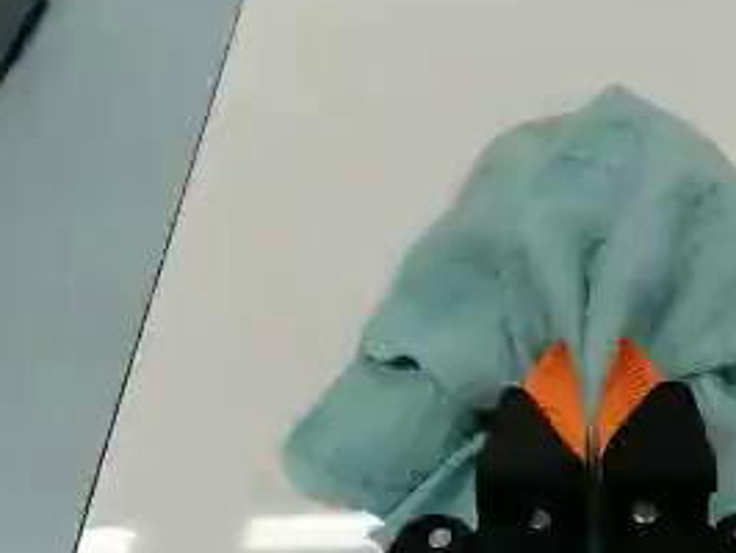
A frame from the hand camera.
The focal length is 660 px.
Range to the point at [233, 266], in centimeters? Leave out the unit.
31.5
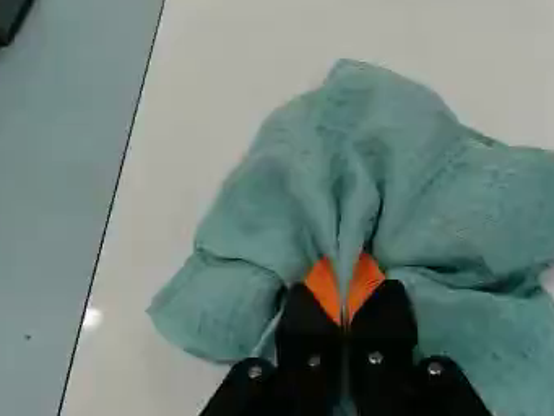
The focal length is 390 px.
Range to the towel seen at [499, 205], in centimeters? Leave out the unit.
16.5
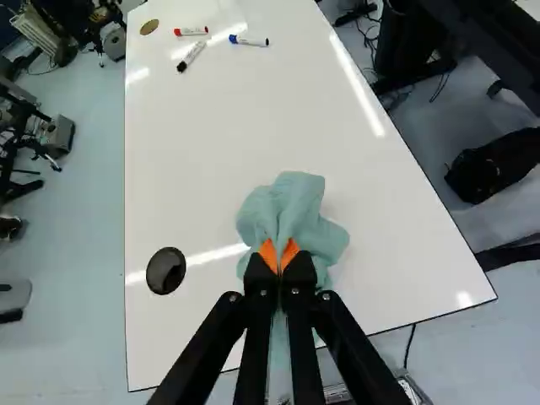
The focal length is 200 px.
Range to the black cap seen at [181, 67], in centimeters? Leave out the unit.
54.3
